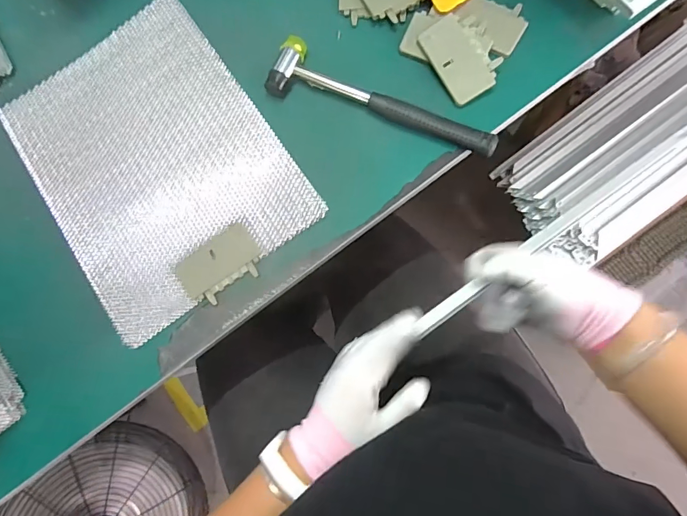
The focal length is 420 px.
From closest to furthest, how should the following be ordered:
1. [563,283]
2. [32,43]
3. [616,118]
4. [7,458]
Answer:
[563,283], [7,458], [32,43], [616,118]

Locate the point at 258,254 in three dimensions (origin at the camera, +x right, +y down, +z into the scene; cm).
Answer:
(-8.8, -0.4, 43.0)

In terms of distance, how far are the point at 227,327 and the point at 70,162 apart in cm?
25.9

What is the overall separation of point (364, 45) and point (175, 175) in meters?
0.248

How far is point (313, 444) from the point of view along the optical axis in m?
0.363

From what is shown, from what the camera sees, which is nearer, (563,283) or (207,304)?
(563,283)

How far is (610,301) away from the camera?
357 mm

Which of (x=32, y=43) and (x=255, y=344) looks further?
(x=255, y=344)

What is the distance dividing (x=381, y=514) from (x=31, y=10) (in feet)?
2.123

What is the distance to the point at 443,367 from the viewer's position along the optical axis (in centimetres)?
50.4

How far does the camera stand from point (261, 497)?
0.369m

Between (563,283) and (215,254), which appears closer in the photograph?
(563,283)

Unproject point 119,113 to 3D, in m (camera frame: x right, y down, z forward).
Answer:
(-0.254, -0.163, 0.467)

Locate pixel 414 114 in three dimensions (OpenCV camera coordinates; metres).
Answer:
(0.071, -0.144, 0.438)

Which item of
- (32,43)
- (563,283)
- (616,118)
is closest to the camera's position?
(563,283)

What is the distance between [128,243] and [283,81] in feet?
0.778

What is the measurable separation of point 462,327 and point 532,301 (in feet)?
0.483

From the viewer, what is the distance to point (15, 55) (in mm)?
482

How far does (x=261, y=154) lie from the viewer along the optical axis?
445mm

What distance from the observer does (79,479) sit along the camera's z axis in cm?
80.4

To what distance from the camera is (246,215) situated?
17.30 inches

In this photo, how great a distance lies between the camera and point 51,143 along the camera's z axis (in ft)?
1.504

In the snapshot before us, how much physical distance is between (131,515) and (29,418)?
0.574m
